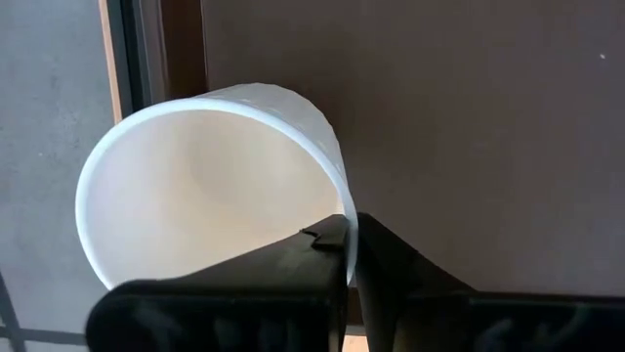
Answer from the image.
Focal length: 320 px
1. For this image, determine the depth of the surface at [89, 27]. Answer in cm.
Estimated at 90.0cm.
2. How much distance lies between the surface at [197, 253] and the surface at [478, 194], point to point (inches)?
Roughly 6.1in in a straight line.
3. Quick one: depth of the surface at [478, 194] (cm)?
It's roughly 18.5cm from the lens.
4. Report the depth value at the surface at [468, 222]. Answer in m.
It's roughly 0.191m from the lens.
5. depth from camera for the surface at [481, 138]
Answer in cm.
17.5cm.
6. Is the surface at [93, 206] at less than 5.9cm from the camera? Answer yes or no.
no
